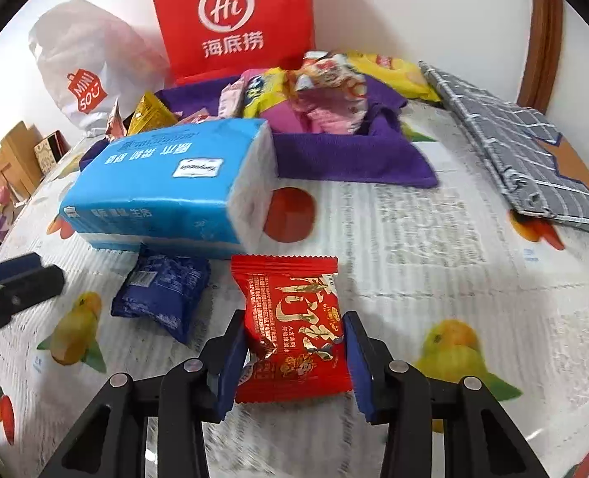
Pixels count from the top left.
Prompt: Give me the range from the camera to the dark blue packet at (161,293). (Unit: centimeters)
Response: 12.5 centimeters

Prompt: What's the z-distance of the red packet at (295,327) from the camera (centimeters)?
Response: 9.9 centimeters

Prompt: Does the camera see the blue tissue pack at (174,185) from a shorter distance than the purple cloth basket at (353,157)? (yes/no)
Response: Yes

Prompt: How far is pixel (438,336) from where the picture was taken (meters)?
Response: 0.116 meters

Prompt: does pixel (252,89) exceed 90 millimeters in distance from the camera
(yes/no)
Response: Yes

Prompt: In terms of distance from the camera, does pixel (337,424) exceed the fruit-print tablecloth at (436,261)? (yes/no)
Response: No

